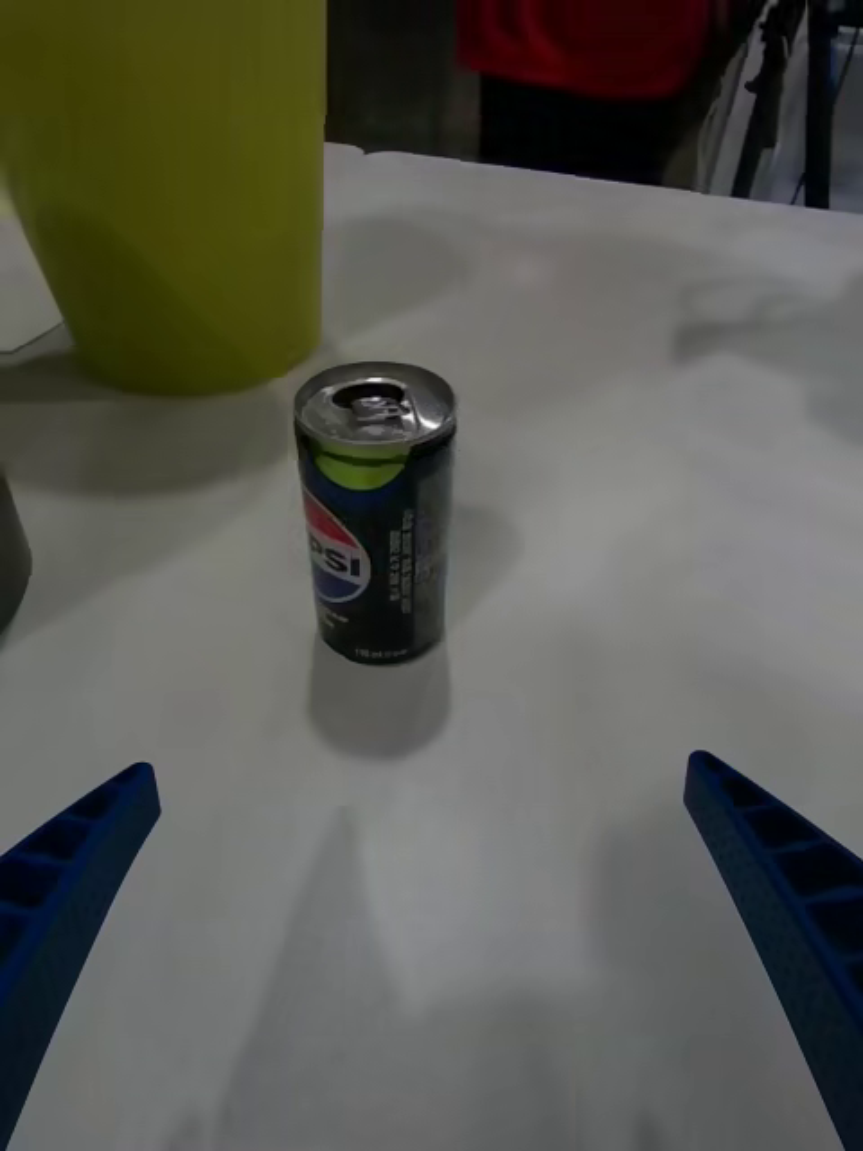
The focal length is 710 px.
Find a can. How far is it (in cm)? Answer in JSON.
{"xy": [376, 464], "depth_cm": 21.0}
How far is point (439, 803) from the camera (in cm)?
23.5
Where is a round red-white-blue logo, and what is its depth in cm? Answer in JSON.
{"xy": [340, 565], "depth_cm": 24.1}
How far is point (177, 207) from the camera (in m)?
0.339
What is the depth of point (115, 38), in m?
0.284
